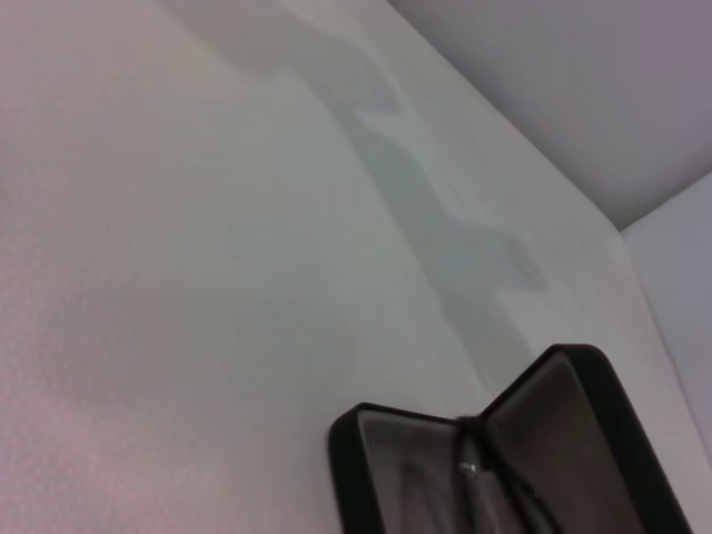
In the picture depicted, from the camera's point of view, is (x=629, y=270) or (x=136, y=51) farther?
(x=629, y=270)

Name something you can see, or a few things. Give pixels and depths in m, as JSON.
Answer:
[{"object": "open case", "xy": [392, 468], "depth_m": 0.243}]

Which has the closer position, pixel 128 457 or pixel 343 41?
pixel 128 457

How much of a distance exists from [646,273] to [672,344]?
0.278 ft

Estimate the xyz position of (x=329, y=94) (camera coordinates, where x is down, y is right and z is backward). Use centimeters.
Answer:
(-10.0, -1.9, -38.3)

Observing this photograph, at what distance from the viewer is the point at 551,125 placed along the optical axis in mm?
608

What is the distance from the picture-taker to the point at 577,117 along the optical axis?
60.1cm

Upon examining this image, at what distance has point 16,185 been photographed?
20.6 centimetres

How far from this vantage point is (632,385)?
471 mm

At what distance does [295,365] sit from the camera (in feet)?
0.82

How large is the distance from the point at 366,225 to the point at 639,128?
0.38 meters

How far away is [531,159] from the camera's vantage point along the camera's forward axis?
0.59m

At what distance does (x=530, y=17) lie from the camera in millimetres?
545

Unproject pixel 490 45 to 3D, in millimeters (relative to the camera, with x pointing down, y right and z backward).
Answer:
(-186, 105, -562)

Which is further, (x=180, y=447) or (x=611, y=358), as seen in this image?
(x=611, y=358)

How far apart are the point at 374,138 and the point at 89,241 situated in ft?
0.70

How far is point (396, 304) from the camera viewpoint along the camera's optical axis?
0.32 metres

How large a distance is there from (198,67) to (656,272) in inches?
18.31
